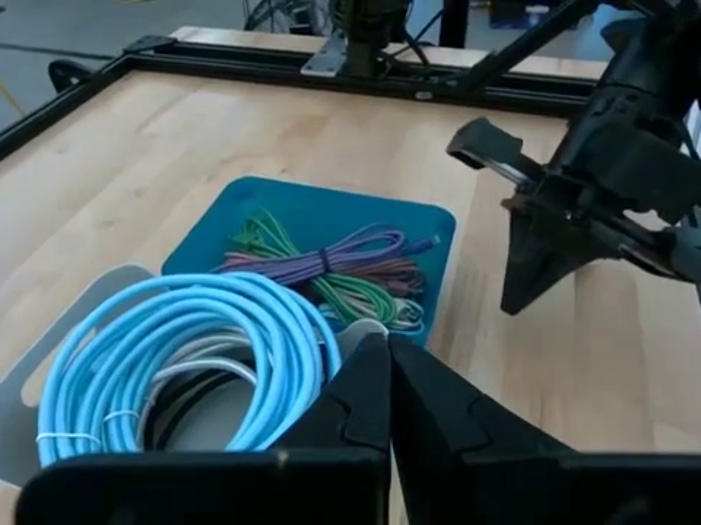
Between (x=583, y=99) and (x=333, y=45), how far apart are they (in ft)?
1.156

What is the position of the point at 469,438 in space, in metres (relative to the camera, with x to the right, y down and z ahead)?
(0.016, 0.023, 0.062)

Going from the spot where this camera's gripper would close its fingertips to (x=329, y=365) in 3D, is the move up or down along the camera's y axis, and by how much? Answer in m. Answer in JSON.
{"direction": "down", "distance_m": 0.034}

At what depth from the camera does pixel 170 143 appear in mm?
568

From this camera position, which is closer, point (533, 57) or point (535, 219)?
point (535, 219)

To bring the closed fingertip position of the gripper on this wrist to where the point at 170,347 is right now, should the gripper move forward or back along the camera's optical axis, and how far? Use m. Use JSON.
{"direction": "forward", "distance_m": 0.162}

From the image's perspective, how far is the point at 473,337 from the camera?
0.355 meters

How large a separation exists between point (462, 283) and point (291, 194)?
0.526ft

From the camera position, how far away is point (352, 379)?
0.264 ft

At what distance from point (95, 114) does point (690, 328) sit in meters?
0.703

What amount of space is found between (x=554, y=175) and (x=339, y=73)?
436 millimetres

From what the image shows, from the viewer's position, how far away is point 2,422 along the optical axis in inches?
8.90

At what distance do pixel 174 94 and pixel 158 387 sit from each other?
51.4cm

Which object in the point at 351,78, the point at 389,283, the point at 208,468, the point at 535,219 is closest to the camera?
the point at 208,468

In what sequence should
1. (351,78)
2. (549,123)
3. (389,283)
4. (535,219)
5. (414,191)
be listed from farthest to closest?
(351,78) > (549,123) > (414,191) > (389,283) > (535,219)

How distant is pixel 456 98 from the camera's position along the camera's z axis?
2.008 ft

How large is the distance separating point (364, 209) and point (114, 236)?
246 mm

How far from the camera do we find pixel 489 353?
13.60 inches

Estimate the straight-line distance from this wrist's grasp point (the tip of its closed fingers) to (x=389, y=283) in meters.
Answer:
0.238

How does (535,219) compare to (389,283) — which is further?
(389,283)

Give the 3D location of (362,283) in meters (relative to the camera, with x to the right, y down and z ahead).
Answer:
(0.008, 0.015, 0.335)

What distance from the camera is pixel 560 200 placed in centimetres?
29.2

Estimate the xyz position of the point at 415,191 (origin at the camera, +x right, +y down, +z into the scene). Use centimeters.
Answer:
(6.6, -7.2, 48.6)

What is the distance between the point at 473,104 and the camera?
23.97 inches

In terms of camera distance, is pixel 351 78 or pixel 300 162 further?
pixel 351 78

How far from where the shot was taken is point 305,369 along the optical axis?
0.777 feet

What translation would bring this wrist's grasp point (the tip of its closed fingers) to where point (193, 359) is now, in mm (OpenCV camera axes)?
(-101, 37, 167)
